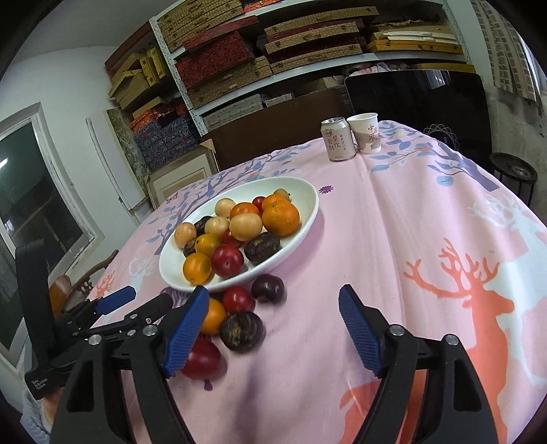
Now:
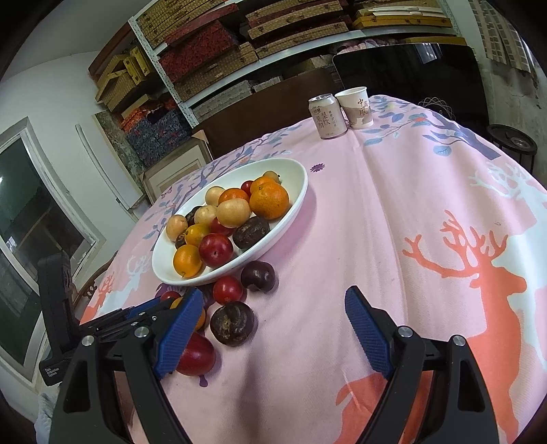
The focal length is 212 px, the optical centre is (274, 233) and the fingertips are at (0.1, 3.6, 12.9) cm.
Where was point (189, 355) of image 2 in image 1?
[195, 359]
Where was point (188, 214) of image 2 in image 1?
[197, 223]
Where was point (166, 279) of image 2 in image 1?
[174, 284]
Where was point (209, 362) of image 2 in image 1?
[215, 367]
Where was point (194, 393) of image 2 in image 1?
[198, 396]
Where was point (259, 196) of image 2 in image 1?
[272, 213]
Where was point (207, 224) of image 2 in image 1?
[218, 235]
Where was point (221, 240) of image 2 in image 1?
[234, 252]
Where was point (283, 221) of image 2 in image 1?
[295, 239]
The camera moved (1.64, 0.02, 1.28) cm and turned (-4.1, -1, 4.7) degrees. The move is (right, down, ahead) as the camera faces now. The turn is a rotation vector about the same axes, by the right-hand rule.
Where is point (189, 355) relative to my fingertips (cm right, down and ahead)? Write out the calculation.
In image 1: (195, 359)
Lens distortion: too large to triangulate
Depth by eye ~ 13.5 cm
Right of the camera ~ -6.7 cm
Down from the camera ~ 9.5 cm
Offset = (right, down, depth) - fingertips = (-6.7, 9.5, 13.5) - (0.1, 3.6, 12.9) = (-6.8, 5.9, 0.6) cm
Between the fingers? no
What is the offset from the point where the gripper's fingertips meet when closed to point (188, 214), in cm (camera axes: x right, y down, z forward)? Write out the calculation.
In image 1: (197, 223)
Lens distortion: too large to triangulate
Depth by eye ~ 34.0 cm
Right of the camera ~ -14.7 cm
Down from the camera ~ -3.2 cm
Offset = (right, down, depth) - fingertips = (-14.7, -3.2, 34.0) - (0.1, 3.6, 12.9) = (-14.8, -6.8, 21.1) cm
Between the fingers? no
